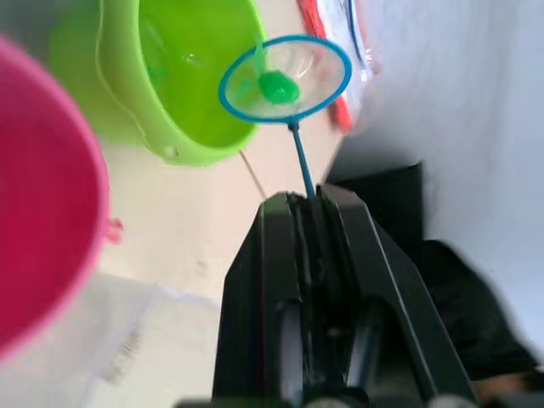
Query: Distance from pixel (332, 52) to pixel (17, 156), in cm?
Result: Somewhere around 17.3 centimetres.
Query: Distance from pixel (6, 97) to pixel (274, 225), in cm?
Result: Somewhere around 12.5 centimetres.
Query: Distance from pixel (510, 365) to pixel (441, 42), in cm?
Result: Somewhere around 78.6 centimetres.
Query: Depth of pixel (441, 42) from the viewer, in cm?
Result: Pixel (441, 42) sits about 74.3 centimetres away.
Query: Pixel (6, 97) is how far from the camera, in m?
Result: Roughly 0.126 metres.
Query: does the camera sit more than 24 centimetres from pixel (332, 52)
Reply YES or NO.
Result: NO
